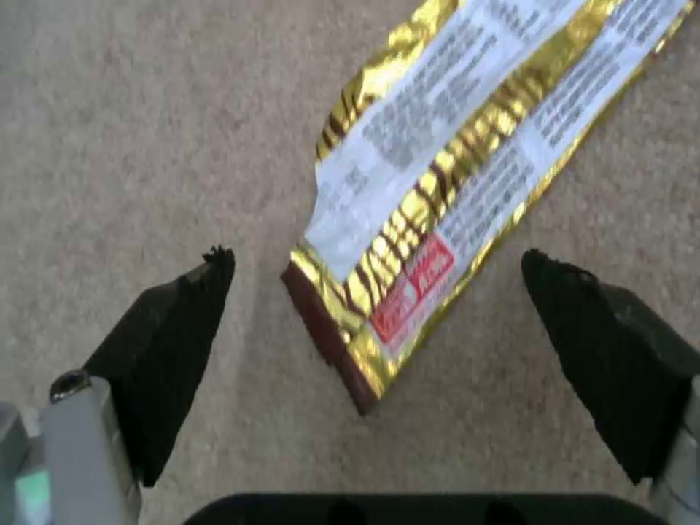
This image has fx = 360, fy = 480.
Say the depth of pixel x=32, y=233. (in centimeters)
~15.4cm
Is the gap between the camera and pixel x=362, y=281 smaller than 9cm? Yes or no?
No
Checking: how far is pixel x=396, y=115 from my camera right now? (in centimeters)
~13.4cm
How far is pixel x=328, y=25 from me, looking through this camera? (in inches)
~5.6in
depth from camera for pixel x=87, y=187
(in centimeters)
~15.2cm
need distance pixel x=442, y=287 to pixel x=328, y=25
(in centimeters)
~9.1cm
